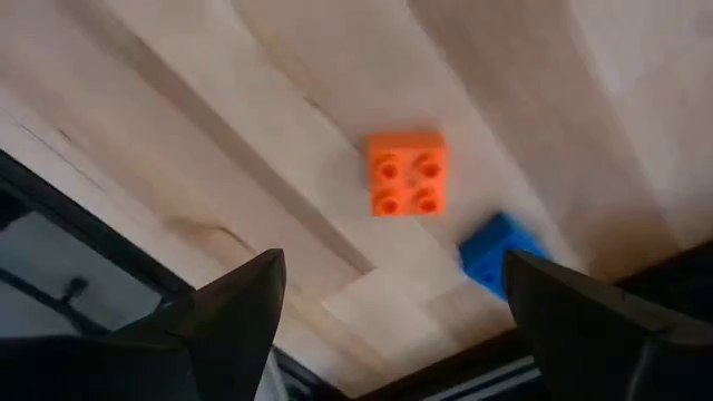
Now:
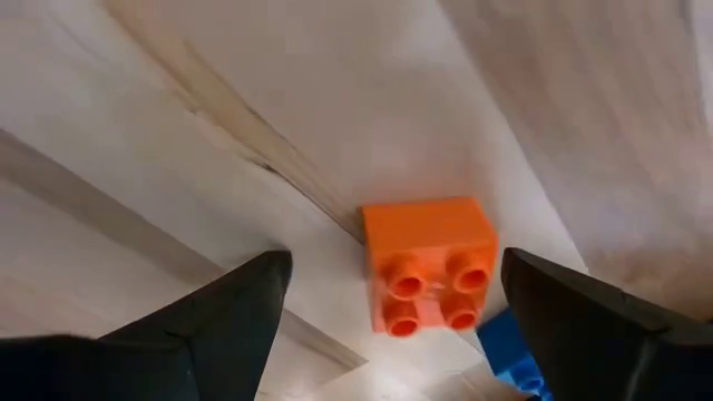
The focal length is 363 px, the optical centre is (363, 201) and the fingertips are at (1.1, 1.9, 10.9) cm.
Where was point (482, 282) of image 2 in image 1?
[438, 173]
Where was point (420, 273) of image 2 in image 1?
[397, 164]
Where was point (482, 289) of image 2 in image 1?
[439, 180]
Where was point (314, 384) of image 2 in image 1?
[337, 287]
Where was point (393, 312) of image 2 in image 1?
[381, 196]
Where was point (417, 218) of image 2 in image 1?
[399, 139]
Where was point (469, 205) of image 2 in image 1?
[435, 135]
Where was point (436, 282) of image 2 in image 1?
[408, 175]
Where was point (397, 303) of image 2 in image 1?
[383, 190]
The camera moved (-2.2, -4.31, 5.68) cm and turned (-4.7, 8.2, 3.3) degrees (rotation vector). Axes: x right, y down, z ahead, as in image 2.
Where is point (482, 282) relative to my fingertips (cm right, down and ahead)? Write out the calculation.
Match in image 1: (438, 173)
Lens distortion: small
With the camera's turn undone = (438, 173) rotated by (4.7, -8.2, -3.3) degrees = (383, 141)
Shift in y = 141 - 282 = -141 px
Pixels from centre = 141 - 201 = -60 px
Depth = (focal length * move down - pixels from centre * move ahead) / shift = (363 * (-4.31) - (-60) * 5.68) / (-141) = (-1564.53 - (-340.8)) / (-141) = -1223.73 / (-141) = 8.7 cm
Right of the camera = (x - centre x) * depth / focal length = (482 - 363) * 8.7 / 363 = 2.9 cm
Down from the camera = (y - centre y) * depth / focal length = (282 - 201) * 8.7 / 363 = 1.9 cm
Offset = (right, down, depth) - fingertips = (2.9, 1.9, 8.7) - (1.1, 1.9, 10.9) = (1.8, 0.0, -2.2) cm
Between the fingers? yes
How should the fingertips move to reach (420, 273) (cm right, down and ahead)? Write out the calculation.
Match in image 1: (397, 164)
Lens distortion: small
With the camera's turn undone = (397, 164) rotated by (4.7, -8.2, -3.3) degrees = (342, 133)
Shift in y = 133 - 273 = -140 px
Pixels from centre = 133 - 201 = -68 px
Depth = (focal length * move down - pixels from centre * move ahead) / shift = (363 * (-4.31) - (-68) * 5.68) / (-140) = (-1564.53 - (-386.24)) / (-140) = -1178.29 / (-140) = 8.4 cm
Right of the camera = (x - centre x) * depth / focal length = (420 - 363) * 8.4 / 363 = 1.3 cm
Down from the camera = (y - centre y) * depth / focal length = (273 - 201) * 8.4 / 363 = 1.7 cm
Offset = (right, down, depth) - fingertips = (1.3, 1.7, 8.4) - (1.1, 1.9, 10.9) = (0.2, -0.2, -2.5) cm
Between the fingers? maybe
